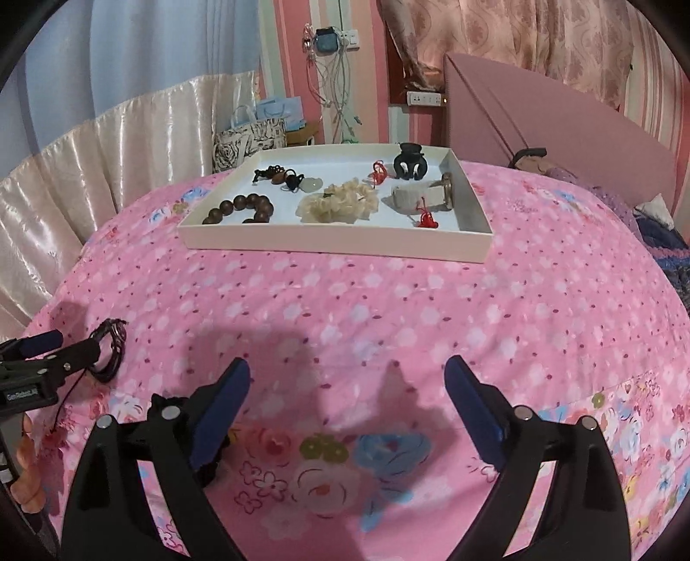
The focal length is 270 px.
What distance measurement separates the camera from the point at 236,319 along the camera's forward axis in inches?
7.97

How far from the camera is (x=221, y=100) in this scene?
691mm

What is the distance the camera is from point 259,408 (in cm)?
14.8

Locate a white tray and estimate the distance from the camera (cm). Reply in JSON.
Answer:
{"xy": [336, 244], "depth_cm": 24.4}

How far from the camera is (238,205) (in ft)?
1.064

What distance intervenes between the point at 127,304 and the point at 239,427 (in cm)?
20.8

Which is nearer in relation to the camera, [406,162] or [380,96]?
[406,162]

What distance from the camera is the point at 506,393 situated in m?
0.139

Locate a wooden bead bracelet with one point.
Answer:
(241,207)

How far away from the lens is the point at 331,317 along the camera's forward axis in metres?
0.198

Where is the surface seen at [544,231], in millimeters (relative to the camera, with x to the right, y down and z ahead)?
(237, -61, 247)

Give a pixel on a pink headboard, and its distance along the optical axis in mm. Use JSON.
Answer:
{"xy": [538, 130], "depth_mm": 785}

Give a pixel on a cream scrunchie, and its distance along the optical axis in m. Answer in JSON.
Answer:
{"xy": [340, 203], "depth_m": 0.271}

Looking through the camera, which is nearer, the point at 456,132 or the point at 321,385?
the point at 321,385

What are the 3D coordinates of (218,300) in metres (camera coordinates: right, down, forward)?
(-0.115, 0.015, 0.220)

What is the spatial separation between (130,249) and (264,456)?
34.1 cm

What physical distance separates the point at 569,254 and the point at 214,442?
1.112 feet

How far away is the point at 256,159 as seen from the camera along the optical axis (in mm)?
414

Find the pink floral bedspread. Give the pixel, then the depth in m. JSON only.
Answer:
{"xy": [366, 311], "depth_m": 0.200}

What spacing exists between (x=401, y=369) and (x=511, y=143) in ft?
3.804

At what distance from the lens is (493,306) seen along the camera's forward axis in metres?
0.191
